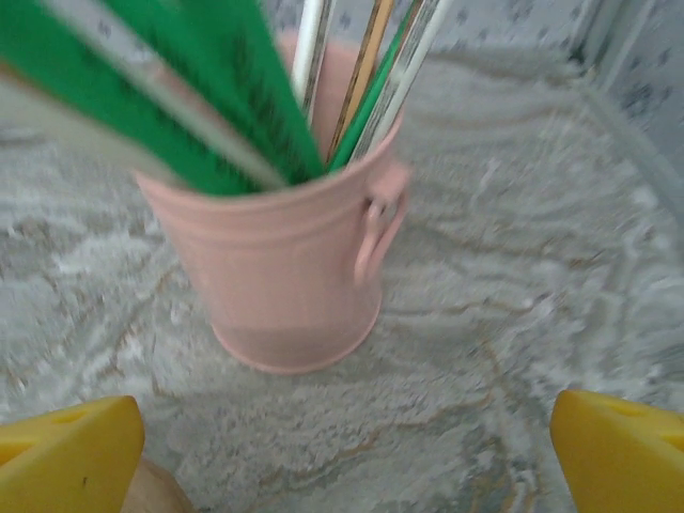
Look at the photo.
The nearer to the camera, of the spot at (344, 108) and the spot at (581, 374), is the spot at (344, 108).
The difference in camera distance, the spot at (393, 496) minus the spot at (563, 415), is 3.0 inches.
The range from the camera to the spot at (586, 53) is 16.5 inches.
The direct distance between the spot at (344, 108) and the spot at (647, 274) works out to 7.9 inches.
Comparing how far the spot at (141, 485) and the spot at (647, 274) are from the camera, the farther is the spot at (647, 274).
